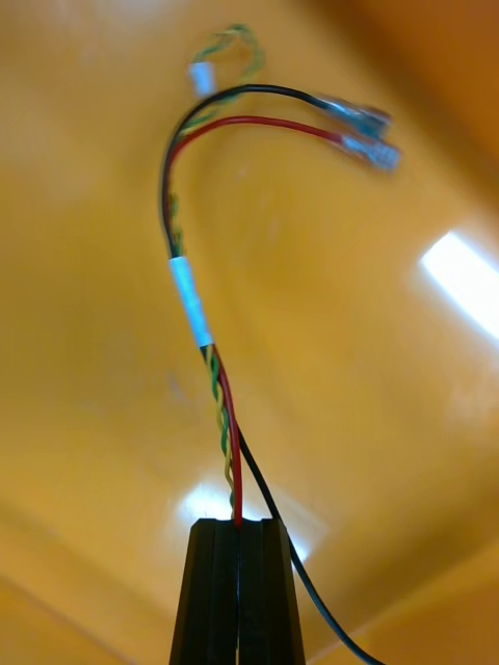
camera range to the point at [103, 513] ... 7.0 inches
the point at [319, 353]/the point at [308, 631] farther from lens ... the point at [308, 631]
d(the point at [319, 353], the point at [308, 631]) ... 5.6 inches
